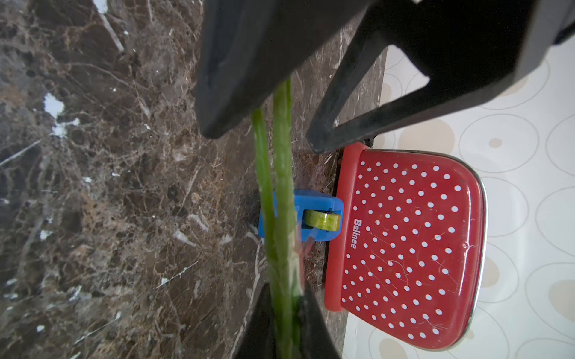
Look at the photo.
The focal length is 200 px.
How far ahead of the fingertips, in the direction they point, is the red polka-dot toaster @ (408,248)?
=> 0.139 m in the pointing direction.
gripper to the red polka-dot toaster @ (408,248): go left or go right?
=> Confirmed: right.
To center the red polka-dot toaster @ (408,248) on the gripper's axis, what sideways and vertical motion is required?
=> You'd move 0.160 m right and 0.110 m down.
